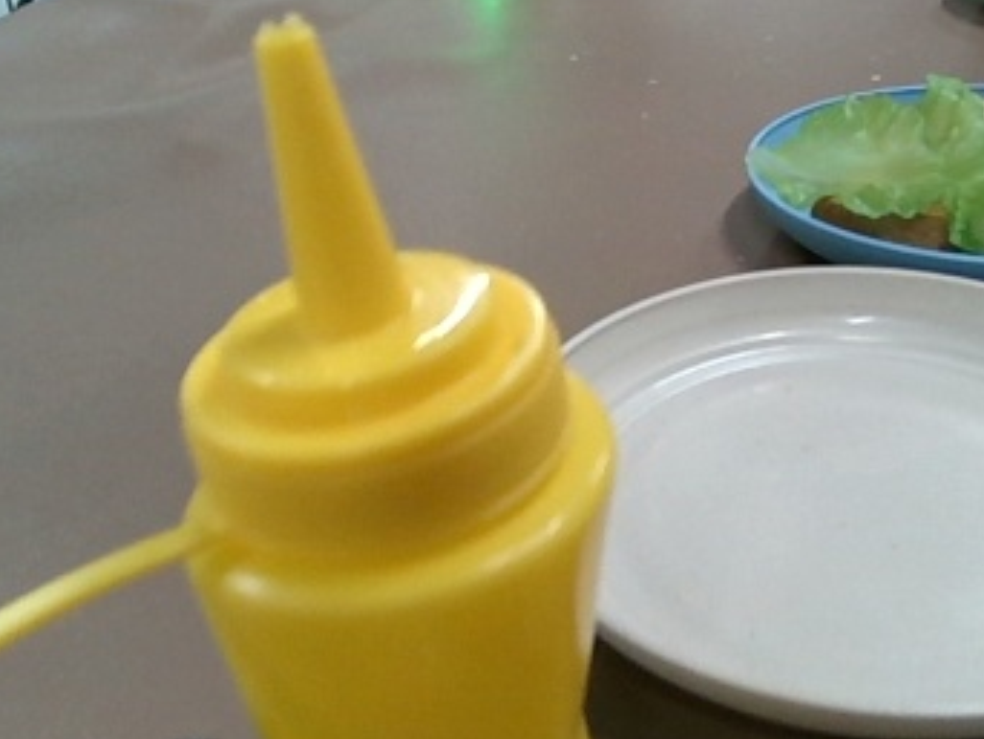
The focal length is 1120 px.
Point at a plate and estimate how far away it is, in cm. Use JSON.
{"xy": [925, 507], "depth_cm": 30.8}
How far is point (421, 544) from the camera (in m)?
0.113
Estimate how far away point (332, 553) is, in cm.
11.3
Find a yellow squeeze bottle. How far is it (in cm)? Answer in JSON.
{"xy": [392, 435], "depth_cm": 10.8}
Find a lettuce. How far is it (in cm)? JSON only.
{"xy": [873, 150], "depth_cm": 44.7}
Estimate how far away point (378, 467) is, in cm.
10.9
